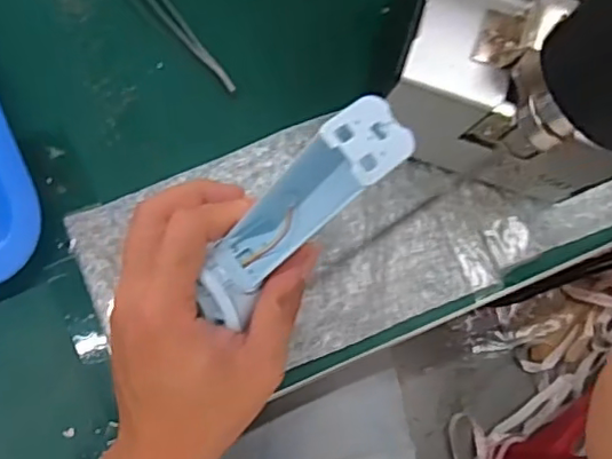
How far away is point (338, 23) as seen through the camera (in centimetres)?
42.2

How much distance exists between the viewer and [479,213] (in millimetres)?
408

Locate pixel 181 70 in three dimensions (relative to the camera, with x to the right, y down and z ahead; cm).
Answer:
(-7.3, -8.8, 38.7)

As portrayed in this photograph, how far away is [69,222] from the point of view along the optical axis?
352 mm

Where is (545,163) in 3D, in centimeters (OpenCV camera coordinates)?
(12.0, -3.0, 37.6)

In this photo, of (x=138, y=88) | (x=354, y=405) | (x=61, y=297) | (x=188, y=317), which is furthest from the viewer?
(x=354, y=405)

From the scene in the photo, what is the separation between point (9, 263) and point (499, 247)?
0.27m

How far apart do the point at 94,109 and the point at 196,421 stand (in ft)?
0.63

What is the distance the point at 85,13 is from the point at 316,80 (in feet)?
0.45

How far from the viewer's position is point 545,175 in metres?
0.38

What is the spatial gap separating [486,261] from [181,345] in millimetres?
203

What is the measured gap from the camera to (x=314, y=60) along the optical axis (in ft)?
1.35

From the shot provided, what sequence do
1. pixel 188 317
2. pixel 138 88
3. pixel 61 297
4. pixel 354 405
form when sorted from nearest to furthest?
pixel 188 317 → pixel 61 297 → pixel 138 88 → pixel 354 405

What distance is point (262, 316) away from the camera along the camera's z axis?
0.30m

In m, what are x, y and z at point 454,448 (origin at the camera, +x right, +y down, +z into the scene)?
(0.249, 0.375, 1.125)

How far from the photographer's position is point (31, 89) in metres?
0.37

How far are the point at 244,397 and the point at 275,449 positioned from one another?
0.25 meters

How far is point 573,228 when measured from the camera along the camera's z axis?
1.346 ft

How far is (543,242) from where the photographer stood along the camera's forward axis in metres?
0.41

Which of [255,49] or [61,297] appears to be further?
[255,49]

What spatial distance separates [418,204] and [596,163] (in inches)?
3.45

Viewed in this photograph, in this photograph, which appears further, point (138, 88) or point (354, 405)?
point (354, 405)

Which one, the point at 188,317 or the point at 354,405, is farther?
the point at 354,405
